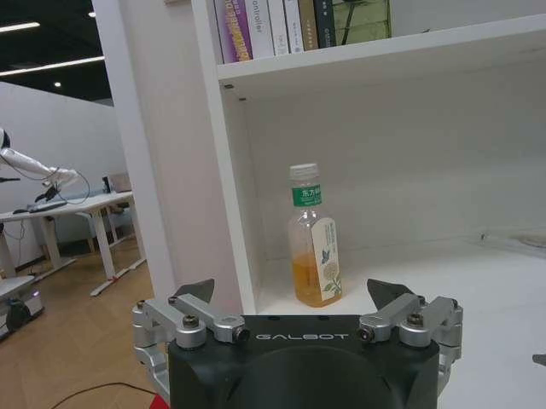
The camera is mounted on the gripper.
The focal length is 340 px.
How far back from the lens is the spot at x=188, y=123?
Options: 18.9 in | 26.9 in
26.9 in
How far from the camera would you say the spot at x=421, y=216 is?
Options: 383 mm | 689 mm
689 mm
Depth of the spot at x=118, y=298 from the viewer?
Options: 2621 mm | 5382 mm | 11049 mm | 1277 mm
2621 mm
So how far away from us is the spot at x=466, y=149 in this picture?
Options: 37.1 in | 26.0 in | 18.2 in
26.0 in
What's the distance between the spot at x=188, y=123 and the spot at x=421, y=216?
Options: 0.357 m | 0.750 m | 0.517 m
0.517 m
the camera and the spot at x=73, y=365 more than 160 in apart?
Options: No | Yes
No
